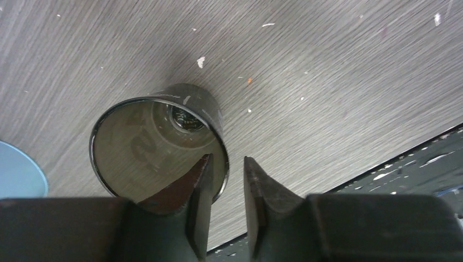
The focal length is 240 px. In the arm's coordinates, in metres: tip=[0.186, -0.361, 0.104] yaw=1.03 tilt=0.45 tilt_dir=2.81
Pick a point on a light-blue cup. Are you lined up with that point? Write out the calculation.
Light-blue cup: pixel (23, 180)
Going straight down, the gripper lands at: (237, 112)
Offset right in the image ≈ -0.254 m
Offset up in the image ≈ -0.088 m
Image right, in the arm's axes = (cos(yaw), sin(yaw)) = (cos(1.03), sin(1.03)) = (0.515, 0.857)
Image up, in the arm's axes = (-sin(yaw), cos(yaw)) = (-0.857, 0.515)
Move = offset right · image right + offset up · image up = -0.254 · (0.515, 0.857) + (-0.088) · (-0.857, 0.515) = (-0.055, -0.263) m
New position = tip + move = (0.186, -0.361) + (-0.055, -0.263) = (0.131, -0.624) m
Distance to move = √((-0.055)² + (-0.263)²) = 0.269 m
Lined up (within 0.02 m)? 0.269 ≥ 0.02, so no
